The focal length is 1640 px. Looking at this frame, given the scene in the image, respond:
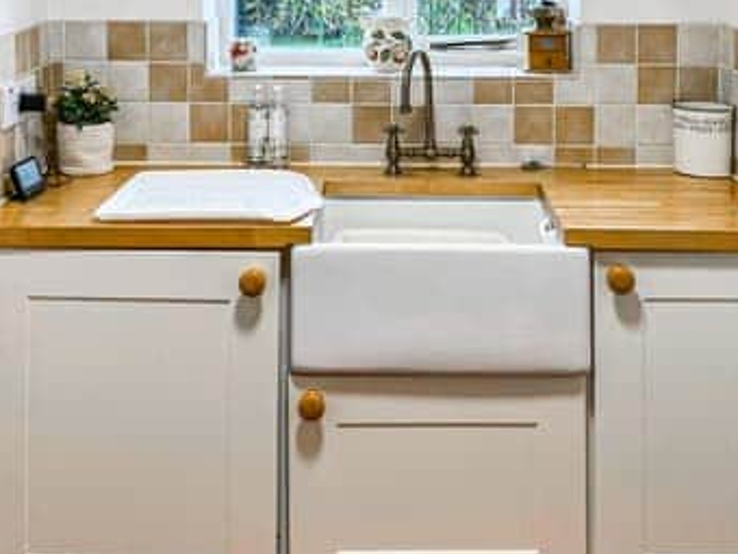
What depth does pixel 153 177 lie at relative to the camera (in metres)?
3.67

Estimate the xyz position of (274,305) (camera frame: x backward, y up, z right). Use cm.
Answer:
(-319, -5, -18)

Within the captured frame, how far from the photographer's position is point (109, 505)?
10.7ft

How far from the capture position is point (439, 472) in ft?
10.7

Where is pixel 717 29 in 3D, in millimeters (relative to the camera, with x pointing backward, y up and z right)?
(-3818, 582, 820)

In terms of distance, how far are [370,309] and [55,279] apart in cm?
62

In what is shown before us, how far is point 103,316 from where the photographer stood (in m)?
3.22

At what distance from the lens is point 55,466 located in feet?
10.7

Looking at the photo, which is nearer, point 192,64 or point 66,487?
point 66,487

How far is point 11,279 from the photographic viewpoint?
127 inches

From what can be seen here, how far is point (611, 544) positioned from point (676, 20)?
4.23 feet

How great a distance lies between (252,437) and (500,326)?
0.53 m

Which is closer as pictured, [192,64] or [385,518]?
[385,518]

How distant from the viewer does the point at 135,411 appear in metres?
3.24

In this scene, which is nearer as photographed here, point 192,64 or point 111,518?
point 111,518

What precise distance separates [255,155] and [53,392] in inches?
34.7

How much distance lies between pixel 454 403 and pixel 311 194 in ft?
1.93

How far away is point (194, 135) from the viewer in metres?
3.91

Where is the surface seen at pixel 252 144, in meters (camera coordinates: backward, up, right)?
(-3.86, 0.31, -0.28)

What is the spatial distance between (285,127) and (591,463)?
1159 mm

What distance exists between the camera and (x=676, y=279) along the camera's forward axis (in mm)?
3171
